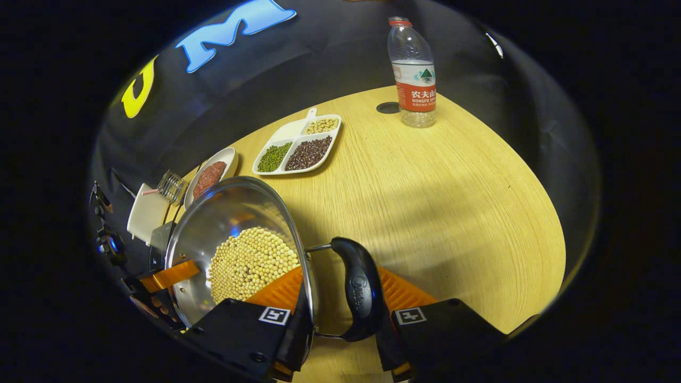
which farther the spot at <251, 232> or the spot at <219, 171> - The spot at <219, 171>.
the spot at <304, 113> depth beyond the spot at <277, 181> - 14.7 centimeters.
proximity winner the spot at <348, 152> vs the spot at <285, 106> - The spot at <348, 152>.
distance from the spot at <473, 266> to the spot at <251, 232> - 27.0 centimeters.
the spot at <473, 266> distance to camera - 11.3 centimeters.
